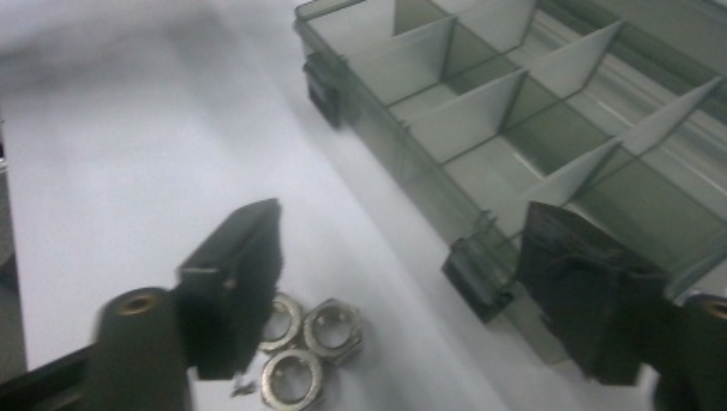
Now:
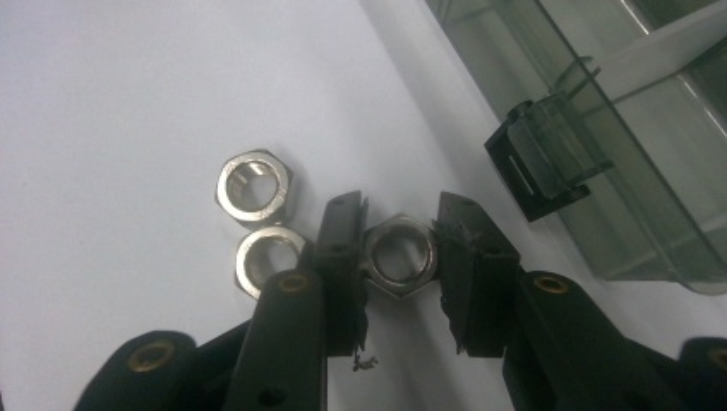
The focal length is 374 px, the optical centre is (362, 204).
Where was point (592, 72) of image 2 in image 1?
[491, 220]
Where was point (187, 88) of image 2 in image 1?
hidden
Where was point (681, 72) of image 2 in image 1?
[570, 202]
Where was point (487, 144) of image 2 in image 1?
[443, 269]
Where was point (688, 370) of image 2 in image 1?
on the gripper
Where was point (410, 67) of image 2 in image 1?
[381, 217]
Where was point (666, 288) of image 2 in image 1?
hidden
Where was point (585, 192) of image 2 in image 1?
[509, 298]
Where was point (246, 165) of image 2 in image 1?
hidden
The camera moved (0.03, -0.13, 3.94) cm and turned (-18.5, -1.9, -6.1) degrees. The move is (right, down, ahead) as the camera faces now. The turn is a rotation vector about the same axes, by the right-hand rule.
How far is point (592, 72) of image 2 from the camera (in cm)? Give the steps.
In image 1: (491, 220)
Lens distortion: small
Corrected for the turn = (491, 220) rotated by (18.5, 1.9, 6.1) degrees = (514, 111)
Disparity in x = 514 - 592 = -78 px
Pixels from centre = 514 - 362 = 152 px
Depth = (focal length * move right - pixels from centre * move ahead) / disparity = (374 * 0.03 - 152 * 3.94) / (-78) = (11.22 - 598.88) / (-78) = -587.66 / (-78) = 7.5 cm
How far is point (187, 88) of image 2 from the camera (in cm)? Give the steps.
In image 1: hidden, so can't triangulate
Depth by eye: about 12.6 cm
